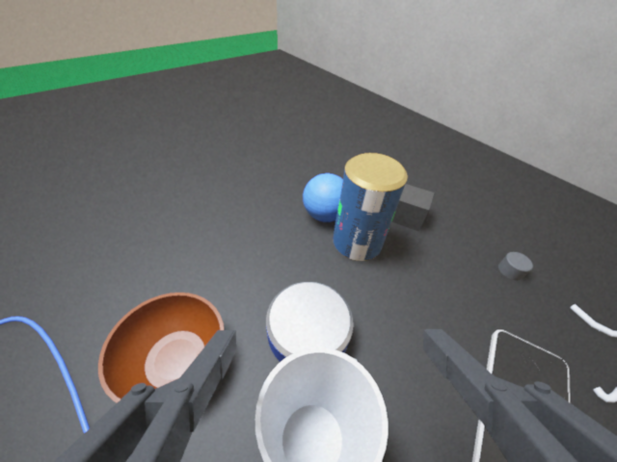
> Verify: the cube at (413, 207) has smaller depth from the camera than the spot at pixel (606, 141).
yep
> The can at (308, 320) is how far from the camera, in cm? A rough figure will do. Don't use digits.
twenty-eight centimetres
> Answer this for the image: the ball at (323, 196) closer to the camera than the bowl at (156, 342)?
nope
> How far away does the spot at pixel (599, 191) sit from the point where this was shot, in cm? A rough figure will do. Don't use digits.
fifty centimetres
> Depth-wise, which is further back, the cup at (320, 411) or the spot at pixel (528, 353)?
the spot at pixel (528, 353)
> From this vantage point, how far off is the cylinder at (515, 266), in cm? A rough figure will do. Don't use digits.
thirty-six centimetres
